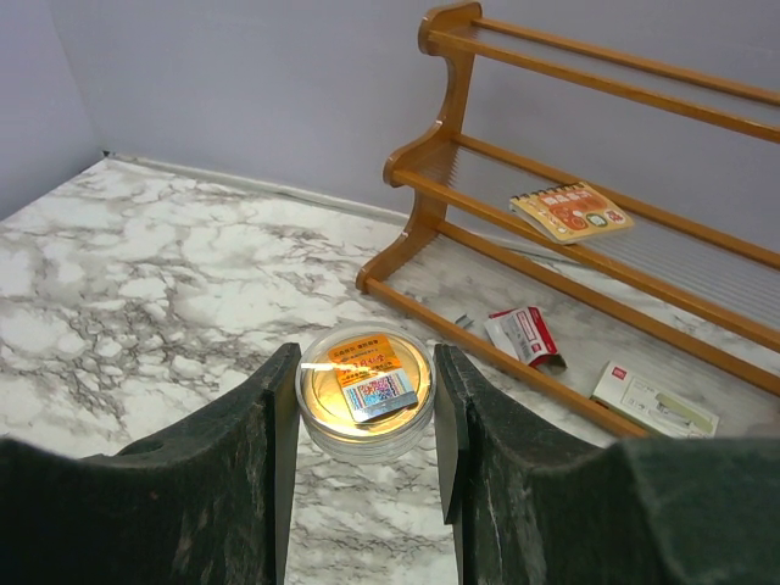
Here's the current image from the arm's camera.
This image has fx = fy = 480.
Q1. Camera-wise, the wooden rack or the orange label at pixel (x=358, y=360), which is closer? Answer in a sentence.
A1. I'd say the orange label.

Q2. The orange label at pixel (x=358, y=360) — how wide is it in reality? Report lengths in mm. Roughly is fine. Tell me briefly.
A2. About 17 mm.

